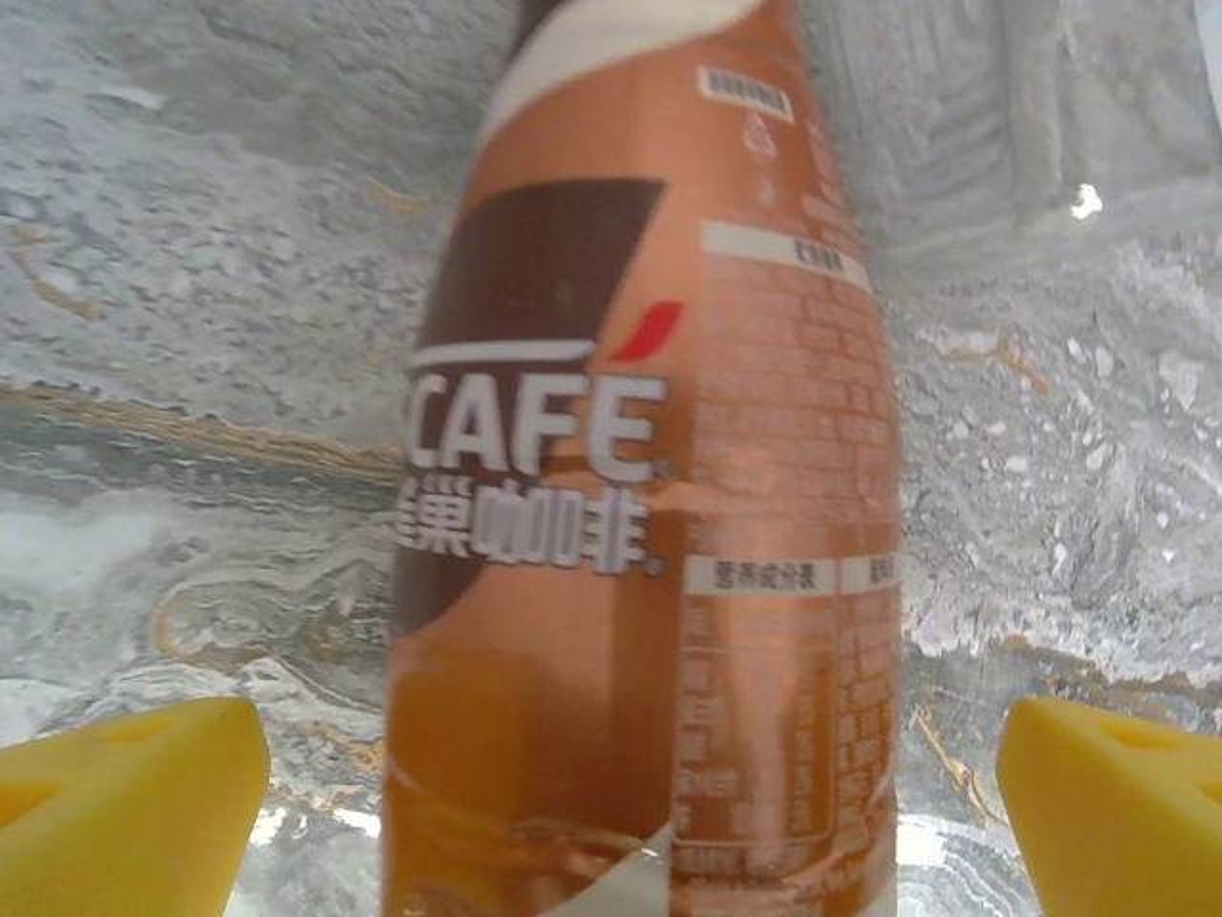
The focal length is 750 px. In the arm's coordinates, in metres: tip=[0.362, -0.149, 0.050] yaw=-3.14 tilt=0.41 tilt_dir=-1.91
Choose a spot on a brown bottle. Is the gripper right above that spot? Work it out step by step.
Brown bottle: at (642, 725)
Where the gripper would land: (630, 741)
Offset right in the image ≈ -0.002 m
Offset up in the image ≈ 0.014 m
Image right, in the arm's axes = (cos(yaw), sin(yaw)) = (cos(-3.14), sin(-3.14)) = (-1.000, -0.002)
Image up, in the arm's axes = (-sin(yaw), cos(yaw)) = (0.002, -1.000)
Move = offset right · image right + offset up · image up = -0.002 · (-1.000, -0.002) + 0.014 · (0.002, -1.000) = (0.002, -0.014) m
Target = tip + move = (0.362, -0.149) + (0.002, -0.014) = (0.364, -0.163) m
Length of the move = √(0.002² + (-0.014)²) = 0.014 m
Lined up (within 0.02 m)? 0.014 < 0.02, so yes
